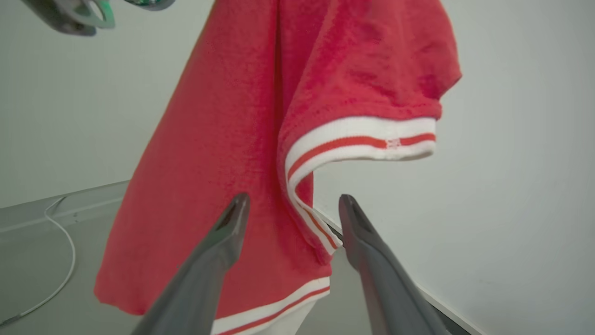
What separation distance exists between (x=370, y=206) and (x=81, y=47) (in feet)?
2.733

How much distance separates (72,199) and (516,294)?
3.846ft

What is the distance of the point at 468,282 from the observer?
1.885ft

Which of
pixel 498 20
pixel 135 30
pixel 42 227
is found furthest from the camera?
pixel 42 227

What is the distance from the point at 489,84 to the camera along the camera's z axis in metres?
0.457

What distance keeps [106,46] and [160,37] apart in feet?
0.404

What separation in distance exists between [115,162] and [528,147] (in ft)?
3.343

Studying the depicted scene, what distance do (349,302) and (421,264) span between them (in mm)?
238

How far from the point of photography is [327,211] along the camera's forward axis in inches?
33.80

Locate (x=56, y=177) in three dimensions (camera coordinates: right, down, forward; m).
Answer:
(-0.624, -0.024, 0.566)

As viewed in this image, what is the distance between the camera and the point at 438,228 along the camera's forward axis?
23.52 inches

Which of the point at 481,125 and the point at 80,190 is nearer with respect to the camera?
the point at 481,125

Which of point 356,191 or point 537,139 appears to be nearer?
point 537,139

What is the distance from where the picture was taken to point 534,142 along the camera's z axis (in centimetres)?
42.9

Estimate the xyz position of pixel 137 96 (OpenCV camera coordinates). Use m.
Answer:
(-0.437, -0.248, 0.612)

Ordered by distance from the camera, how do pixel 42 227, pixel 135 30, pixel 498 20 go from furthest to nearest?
pixel 42 227
pixel 135 30
pixel 498 20

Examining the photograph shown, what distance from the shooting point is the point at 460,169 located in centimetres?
53.1

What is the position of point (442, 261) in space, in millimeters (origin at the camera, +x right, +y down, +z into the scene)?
(398, 206, 610)

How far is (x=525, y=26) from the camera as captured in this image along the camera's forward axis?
394 millimetres

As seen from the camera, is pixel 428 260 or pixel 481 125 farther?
pixel 428 260

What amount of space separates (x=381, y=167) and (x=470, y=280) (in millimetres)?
372

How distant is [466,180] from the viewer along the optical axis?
1.737 ft

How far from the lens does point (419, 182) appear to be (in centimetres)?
60.5
